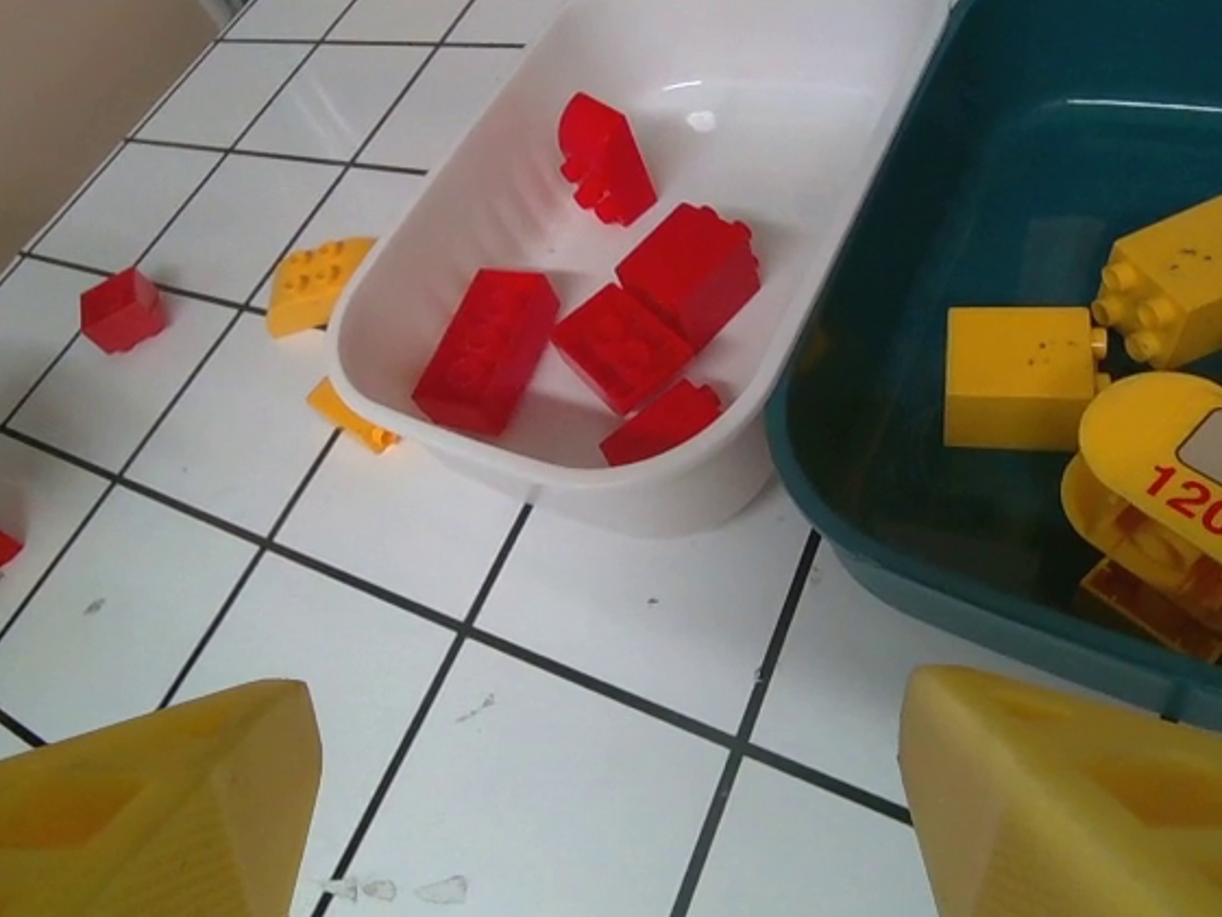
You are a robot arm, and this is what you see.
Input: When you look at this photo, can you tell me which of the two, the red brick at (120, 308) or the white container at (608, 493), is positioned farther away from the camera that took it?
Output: The red brick.
